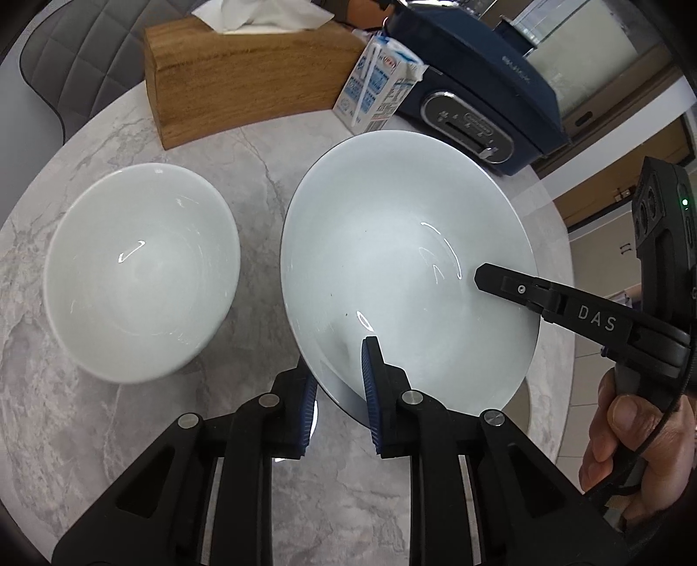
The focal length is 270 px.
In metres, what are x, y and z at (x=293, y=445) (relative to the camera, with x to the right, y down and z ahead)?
(-0.013, 0.046, 0.064)

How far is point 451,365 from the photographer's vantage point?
159 mm

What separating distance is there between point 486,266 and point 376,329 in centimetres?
8.7

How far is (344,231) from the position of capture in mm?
153

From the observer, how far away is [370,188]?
15.0cm

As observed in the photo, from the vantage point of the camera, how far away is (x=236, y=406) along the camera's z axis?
0.15 meters

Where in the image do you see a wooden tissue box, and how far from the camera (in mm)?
(253,87), 182 mm

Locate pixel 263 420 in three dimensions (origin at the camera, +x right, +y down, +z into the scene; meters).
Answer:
(-0.022, 0.040, 0.067)

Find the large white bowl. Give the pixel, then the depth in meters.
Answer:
(405, 261), 0.175 meters

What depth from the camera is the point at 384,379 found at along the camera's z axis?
8.8 centimetres

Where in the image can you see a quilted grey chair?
[79,65]

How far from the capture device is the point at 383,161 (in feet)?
0.47

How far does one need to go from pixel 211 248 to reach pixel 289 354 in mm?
90

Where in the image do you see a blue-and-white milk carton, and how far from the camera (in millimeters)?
(375, 96), 219 millimeters

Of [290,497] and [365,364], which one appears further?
[290,497]

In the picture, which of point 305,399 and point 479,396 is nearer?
point 305,399

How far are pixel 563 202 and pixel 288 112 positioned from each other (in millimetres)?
3145

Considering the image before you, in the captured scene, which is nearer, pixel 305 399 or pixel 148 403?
pixel 305 399

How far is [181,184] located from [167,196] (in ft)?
0.04

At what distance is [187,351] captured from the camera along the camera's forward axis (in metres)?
0.11

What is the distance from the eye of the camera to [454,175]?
15.8cm
